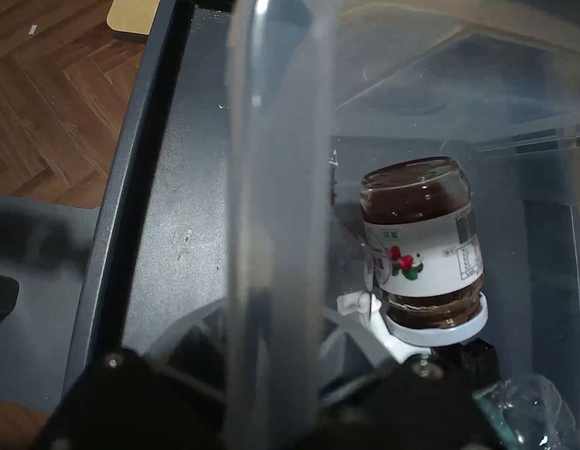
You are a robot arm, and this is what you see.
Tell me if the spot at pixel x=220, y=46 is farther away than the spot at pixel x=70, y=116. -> No
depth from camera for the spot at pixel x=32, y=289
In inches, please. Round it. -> Looks like 34 inches.
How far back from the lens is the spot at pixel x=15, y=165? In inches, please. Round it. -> Close to 39 inches.
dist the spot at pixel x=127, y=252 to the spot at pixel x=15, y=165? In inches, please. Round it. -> approx 41 inches
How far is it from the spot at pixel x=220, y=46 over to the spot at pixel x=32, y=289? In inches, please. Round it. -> Estimated: 35 inches.
